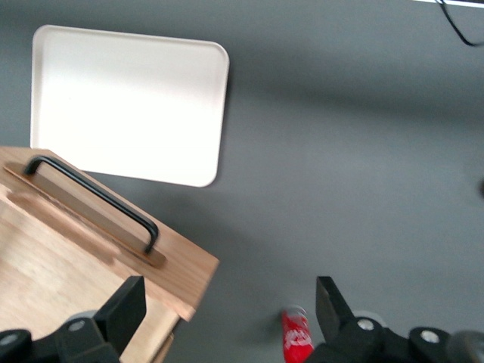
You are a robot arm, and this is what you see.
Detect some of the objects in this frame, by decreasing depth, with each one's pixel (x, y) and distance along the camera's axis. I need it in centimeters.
white rectangular tray: [149, 107]; 56.6 cm
red soda can: [297, 344]; 48.2 cm
wooden box: [65, 249]; 38.2 cm

